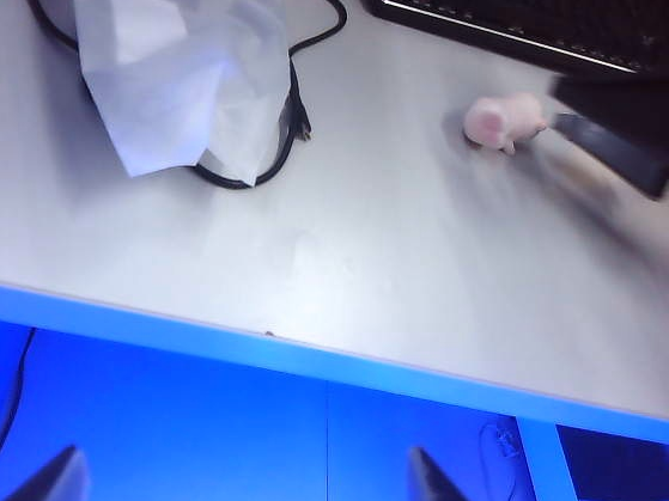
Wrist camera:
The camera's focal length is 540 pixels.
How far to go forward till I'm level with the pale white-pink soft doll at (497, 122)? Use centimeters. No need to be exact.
around 28 centimeters
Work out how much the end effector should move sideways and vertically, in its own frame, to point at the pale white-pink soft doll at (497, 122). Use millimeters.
right 136 millimeters and down 25 millimeters
